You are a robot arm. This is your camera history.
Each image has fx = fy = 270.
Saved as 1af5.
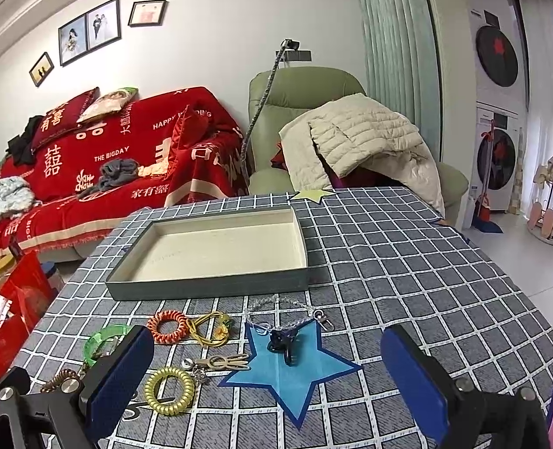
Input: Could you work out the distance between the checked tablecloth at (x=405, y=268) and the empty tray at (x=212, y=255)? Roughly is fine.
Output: approx 31 cm
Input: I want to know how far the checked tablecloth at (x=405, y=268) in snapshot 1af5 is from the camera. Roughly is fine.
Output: Approximately 36 cm.
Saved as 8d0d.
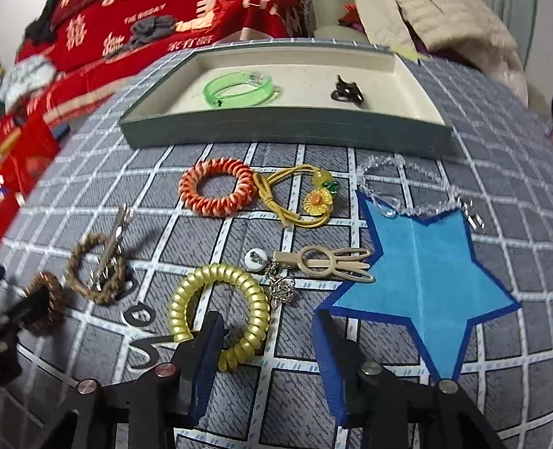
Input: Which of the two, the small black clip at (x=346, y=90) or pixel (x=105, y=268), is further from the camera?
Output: I think the small black clip at (x=346, y=90).
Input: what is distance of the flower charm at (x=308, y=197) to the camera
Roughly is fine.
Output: Looks like 17 cm.
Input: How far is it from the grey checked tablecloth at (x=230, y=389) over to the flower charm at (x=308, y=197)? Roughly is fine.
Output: Around 12 cm, point to point.
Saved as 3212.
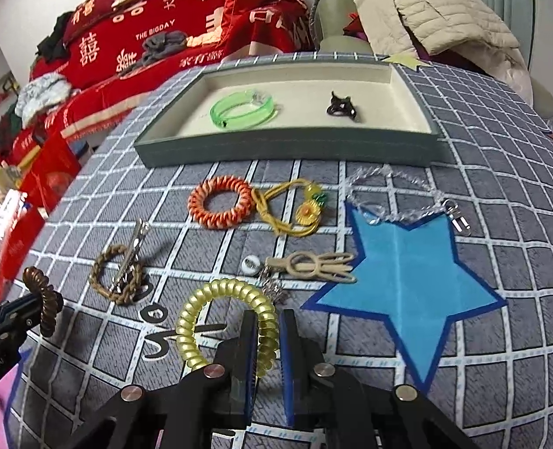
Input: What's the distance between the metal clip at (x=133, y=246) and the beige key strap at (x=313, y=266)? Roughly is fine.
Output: It comes to 13 cm.
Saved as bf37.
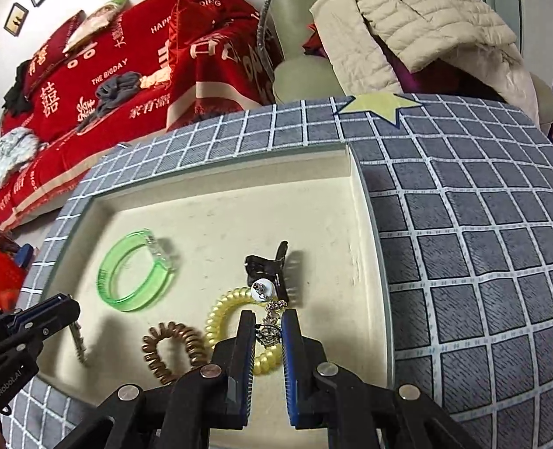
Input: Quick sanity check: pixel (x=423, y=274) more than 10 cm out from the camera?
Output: Yes.
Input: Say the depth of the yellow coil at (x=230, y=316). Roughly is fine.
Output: The camera is 17 cm from the yellow coil at (x=230, y=316).
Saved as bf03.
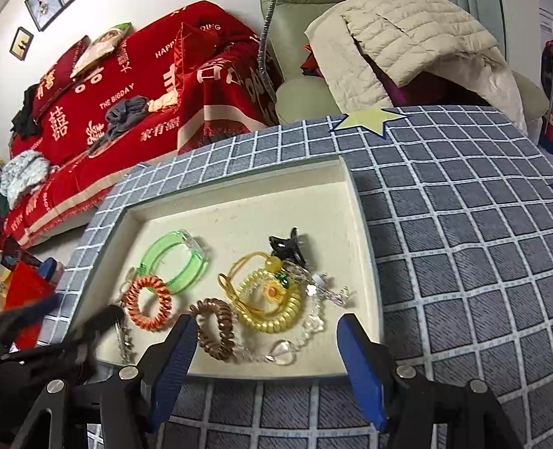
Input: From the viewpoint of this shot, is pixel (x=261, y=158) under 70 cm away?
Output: Yes.
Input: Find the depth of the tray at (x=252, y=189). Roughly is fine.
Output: 31 cm from the camera.
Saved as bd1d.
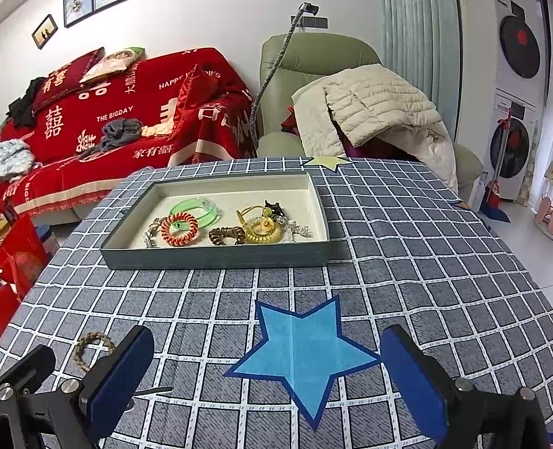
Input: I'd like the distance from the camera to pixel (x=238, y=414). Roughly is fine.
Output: I'd say 17 cm.
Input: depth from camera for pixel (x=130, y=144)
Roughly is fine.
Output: Estimated at 125 cm.
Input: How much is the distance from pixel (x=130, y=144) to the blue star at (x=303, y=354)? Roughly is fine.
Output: 142 cm
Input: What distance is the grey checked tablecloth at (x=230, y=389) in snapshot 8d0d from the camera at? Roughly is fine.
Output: Its depth is about 11 cm.
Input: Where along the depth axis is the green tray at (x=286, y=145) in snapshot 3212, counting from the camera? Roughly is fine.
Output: The depth is 23 cm.
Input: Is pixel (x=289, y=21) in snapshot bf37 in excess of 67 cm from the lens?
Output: Yes.
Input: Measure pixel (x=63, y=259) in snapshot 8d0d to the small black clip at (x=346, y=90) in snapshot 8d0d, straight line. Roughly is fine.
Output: Close to 30 cm.
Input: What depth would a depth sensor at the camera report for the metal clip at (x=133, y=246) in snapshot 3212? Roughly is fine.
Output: Approximately 19 cm.
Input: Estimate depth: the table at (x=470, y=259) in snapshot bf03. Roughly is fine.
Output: Its depth is about 18 cm.
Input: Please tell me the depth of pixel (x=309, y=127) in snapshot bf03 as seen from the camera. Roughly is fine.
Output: Maybe 40 cm.
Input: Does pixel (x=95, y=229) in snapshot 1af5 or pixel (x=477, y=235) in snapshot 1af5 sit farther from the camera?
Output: I think pixel (x=477, y=235) in snapshot 1af5.
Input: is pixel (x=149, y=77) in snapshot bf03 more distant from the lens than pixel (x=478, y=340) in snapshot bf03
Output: Yes.
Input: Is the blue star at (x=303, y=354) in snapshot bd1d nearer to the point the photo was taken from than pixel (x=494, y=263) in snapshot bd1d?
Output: Yes.
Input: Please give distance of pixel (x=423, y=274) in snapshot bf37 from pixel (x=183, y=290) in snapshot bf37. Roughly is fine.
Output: It comes to 17 cm.
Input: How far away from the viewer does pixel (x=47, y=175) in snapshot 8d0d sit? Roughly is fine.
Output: Close to 24 cm.
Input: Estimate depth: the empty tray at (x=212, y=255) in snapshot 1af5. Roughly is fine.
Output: Close to 44 cm.
